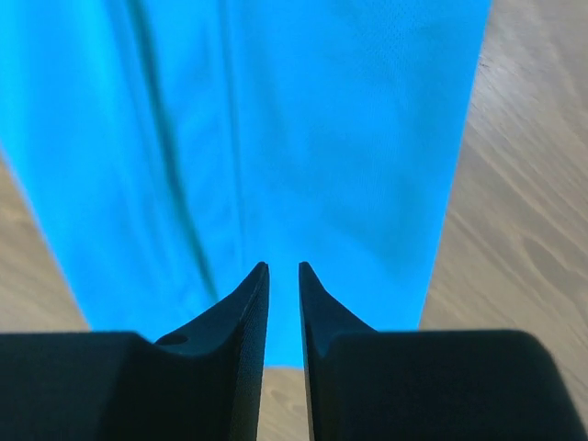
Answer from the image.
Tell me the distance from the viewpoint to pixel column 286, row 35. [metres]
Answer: 0.129 metres
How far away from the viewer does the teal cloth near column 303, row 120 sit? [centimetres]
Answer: 14.7 centimetres
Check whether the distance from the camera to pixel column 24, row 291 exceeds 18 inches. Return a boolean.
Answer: False
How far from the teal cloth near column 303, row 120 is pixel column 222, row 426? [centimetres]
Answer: 11.4 centimetres
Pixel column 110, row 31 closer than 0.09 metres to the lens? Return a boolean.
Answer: False
